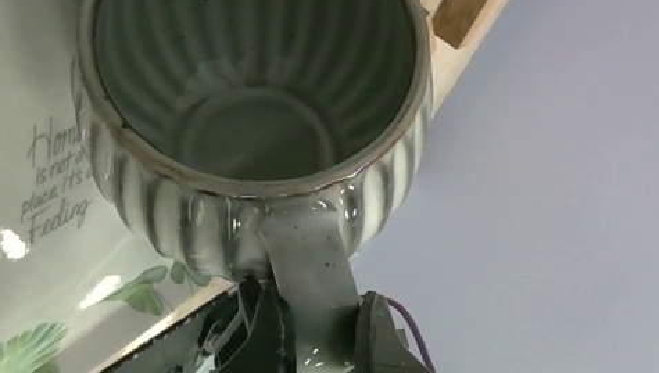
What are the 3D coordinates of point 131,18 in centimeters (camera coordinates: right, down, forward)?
(-5.3, -4.5, 16.4)

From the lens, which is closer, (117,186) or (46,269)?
(117,186)

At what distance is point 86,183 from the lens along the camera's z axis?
0.230m

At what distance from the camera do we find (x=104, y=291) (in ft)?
0.999

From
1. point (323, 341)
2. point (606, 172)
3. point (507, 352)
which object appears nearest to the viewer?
point (323, 341)

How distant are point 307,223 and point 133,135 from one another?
0.045m

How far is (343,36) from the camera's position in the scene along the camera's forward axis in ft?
0.598

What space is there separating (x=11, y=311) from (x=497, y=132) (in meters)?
0.613

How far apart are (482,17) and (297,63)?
314 millimetres

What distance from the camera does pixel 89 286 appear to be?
0.939 feet

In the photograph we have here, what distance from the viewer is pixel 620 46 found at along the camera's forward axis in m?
0.644

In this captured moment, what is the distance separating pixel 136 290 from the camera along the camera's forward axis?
338 millimetres

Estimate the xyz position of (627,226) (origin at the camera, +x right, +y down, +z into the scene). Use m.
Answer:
(0.348, 0.047, 0.693)

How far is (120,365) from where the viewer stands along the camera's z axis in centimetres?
40.6

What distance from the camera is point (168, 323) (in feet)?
1.440

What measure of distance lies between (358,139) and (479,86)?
58.9 cm

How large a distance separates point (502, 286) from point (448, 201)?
0.135 meters

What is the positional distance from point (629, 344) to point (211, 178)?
746 millimetres

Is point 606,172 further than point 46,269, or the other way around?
point 606,172

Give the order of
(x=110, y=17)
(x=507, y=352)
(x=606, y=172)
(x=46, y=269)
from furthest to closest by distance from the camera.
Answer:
(x=507, y=352) > (x=606, y=172) > (x=46, y=269) > (x=110, y=17)

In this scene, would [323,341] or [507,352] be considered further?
[507,352]

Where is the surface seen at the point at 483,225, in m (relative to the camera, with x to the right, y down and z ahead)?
(0.203, 0.052, 0.789)

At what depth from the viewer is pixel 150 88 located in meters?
0.176
